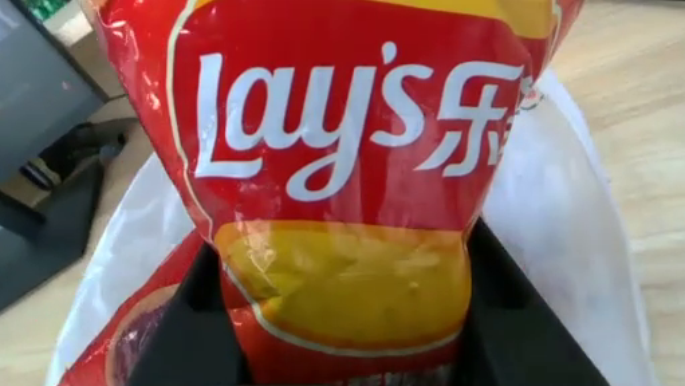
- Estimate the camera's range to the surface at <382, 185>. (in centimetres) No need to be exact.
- Looks like 7cm.
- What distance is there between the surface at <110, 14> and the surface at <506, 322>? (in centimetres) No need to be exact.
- Best guess: 8cm.
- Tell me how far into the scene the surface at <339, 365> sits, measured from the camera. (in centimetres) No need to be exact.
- The surface at <339, 365> sits about 7cm away.
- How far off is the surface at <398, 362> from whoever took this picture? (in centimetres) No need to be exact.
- 7cm.
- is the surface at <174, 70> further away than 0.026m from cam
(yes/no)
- Yes.
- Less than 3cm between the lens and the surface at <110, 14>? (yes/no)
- No.
